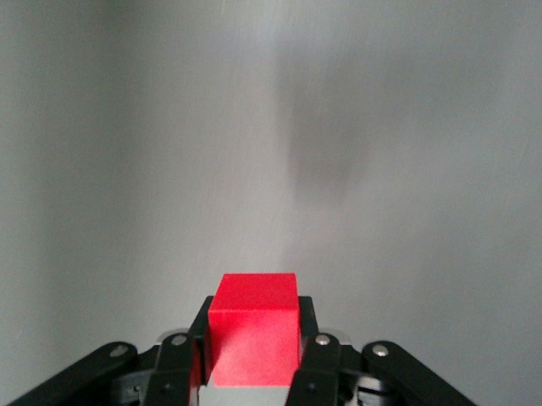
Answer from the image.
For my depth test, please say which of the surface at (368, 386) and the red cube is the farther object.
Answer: The red cube, it's more distant.
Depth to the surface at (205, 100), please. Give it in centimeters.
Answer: It's about 23.4 cm away.
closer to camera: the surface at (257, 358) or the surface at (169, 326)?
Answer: the surface at (257, 358)
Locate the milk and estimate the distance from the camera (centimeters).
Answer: I don't see the milk anywhere in the frame.
